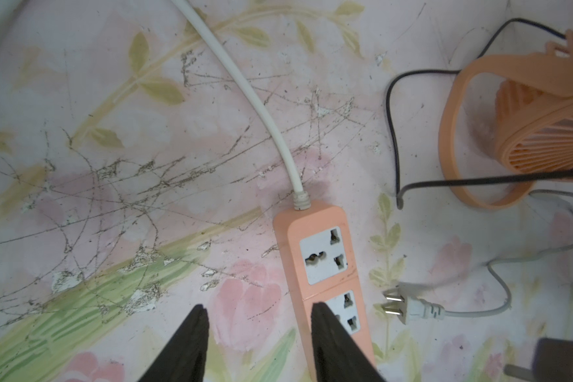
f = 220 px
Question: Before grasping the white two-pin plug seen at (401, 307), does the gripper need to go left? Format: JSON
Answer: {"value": false}

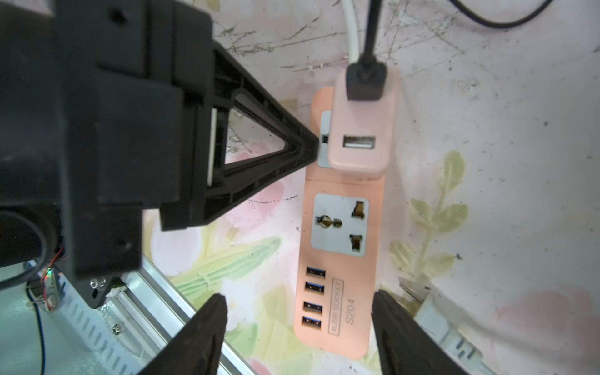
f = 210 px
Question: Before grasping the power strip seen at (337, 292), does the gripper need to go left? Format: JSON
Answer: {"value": false}

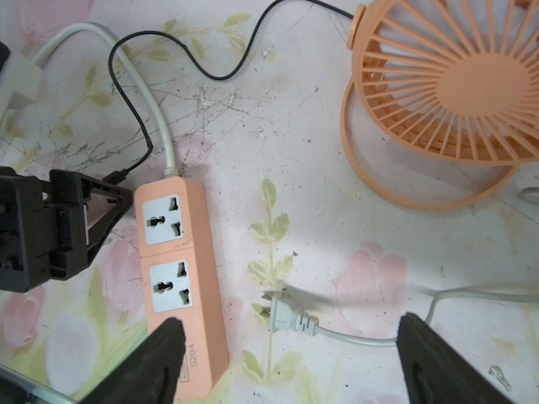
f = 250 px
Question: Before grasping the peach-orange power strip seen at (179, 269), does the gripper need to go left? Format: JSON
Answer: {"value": true}

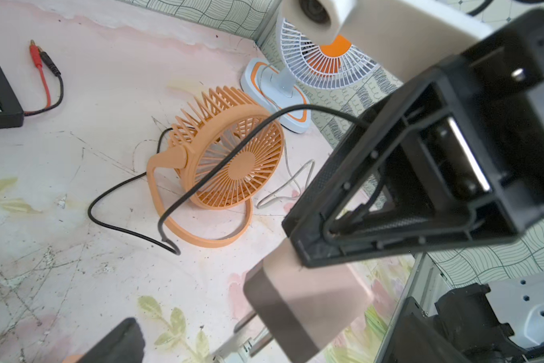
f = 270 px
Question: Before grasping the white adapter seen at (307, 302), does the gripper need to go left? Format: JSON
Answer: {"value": false}

